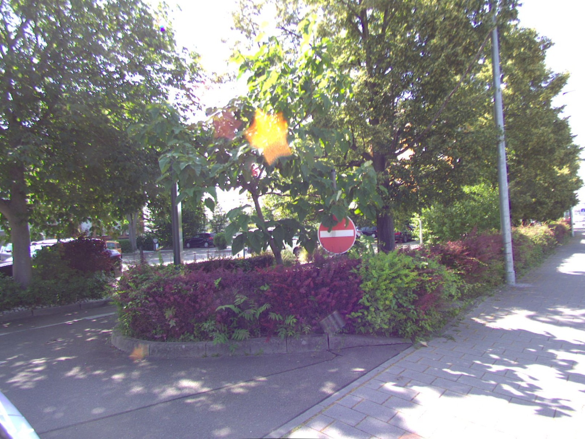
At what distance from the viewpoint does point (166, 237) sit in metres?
41.0

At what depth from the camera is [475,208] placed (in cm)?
1324

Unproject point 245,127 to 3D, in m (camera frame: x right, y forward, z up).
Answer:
(-0.66, 5.01, 1.24)

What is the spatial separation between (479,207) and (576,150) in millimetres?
6460

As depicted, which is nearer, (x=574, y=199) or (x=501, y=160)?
(x=501, y=160)

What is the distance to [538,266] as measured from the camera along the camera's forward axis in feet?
31.2

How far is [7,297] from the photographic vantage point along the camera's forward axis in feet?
27.2

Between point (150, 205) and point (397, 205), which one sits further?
point (150, 205)

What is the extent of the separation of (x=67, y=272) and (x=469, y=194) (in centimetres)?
1034

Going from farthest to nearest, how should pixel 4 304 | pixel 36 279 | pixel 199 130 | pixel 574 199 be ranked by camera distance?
pixel 574 199
pixel 36 279
pixel 4 304
pixel 199 130

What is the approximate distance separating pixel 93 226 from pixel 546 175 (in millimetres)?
18874

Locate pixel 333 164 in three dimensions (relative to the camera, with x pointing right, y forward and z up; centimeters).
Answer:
(67, 589, 86)

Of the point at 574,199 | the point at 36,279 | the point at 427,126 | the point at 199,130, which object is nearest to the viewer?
the point at 199,130

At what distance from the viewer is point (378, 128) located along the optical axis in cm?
769

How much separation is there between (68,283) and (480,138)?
35.1 ft

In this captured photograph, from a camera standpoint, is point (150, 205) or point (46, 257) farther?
point (46, 257)

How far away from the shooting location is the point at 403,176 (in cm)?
805

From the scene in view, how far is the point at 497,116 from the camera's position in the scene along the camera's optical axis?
25.3 feet

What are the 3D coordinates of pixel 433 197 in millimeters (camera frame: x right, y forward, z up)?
(3152, 8202, 489)

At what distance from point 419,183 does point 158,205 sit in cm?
637

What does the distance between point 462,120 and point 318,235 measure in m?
4.56

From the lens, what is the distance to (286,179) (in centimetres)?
549

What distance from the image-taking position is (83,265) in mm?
10546
